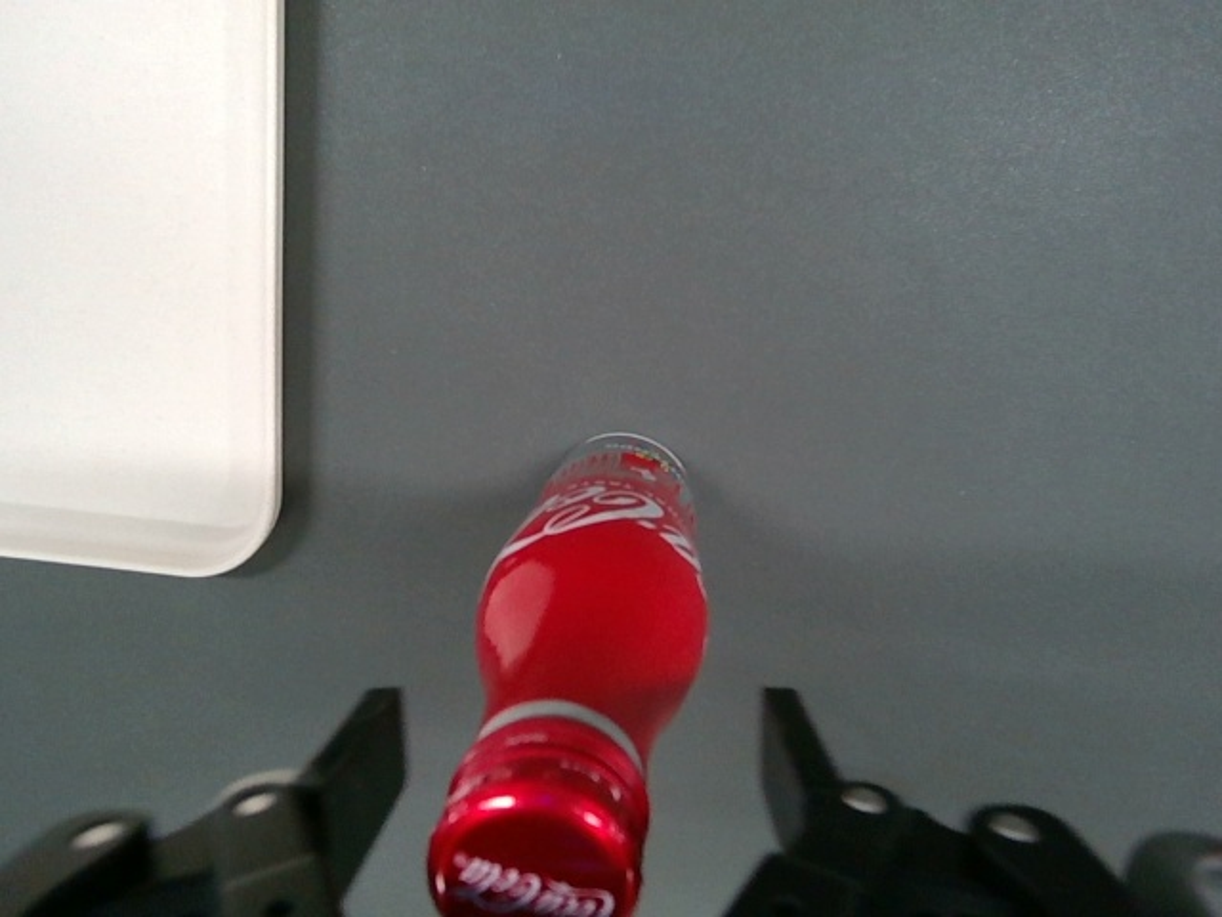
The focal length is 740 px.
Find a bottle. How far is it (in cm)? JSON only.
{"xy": [592, 621], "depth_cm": 14.4}
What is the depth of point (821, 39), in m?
0.241
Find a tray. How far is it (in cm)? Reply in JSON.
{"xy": [138, 104], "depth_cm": 25.0}
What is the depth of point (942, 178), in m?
0.248
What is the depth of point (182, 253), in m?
0.259
